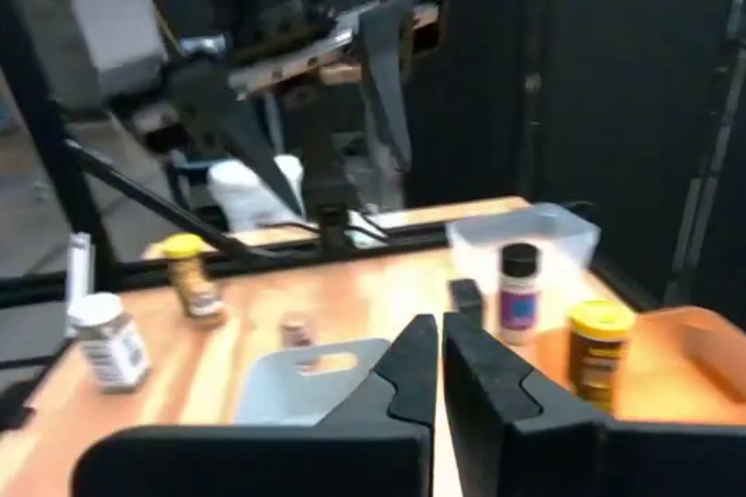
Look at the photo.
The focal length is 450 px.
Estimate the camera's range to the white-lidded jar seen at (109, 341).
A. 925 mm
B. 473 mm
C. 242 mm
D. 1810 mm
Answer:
B.
